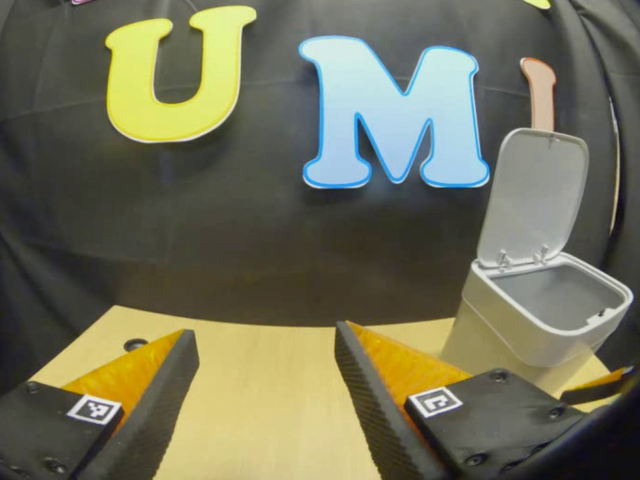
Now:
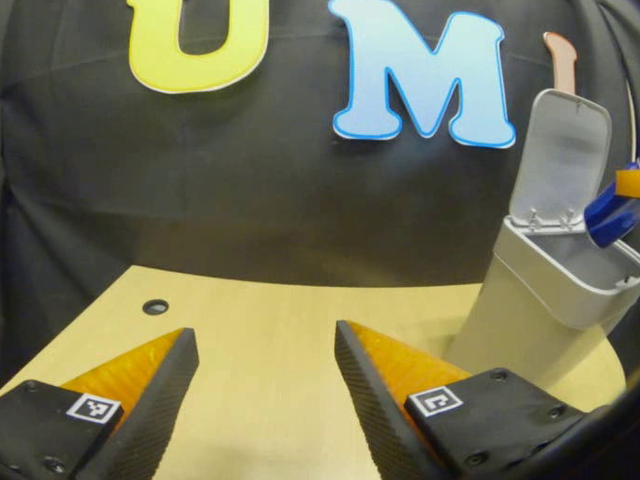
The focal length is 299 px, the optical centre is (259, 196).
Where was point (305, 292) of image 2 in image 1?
[282, 332]
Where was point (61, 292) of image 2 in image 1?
[46, 325]
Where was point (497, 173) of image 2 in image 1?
[470, 212]
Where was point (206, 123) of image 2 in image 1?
[181, 171]
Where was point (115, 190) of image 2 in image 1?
[96, 233]
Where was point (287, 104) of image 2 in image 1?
[259, 153]
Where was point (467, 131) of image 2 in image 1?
[438, 174]
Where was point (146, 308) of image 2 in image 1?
[127, 346]
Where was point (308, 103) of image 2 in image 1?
[283, 148]
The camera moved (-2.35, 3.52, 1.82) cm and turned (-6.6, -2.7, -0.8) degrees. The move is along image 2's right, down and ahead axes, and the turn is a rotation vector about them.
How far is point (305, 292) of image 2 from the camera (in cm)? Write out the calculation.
Match in image 1: (282, 332)
Lens distortion: too large to triangulate
Estimated depth: about 62.1 cm
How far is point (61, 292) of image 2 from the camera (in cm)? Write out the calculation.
Match in image 1: (46, 325)
Lens distortion: too large to triangulate
Estimated depth: about 73.7 cm
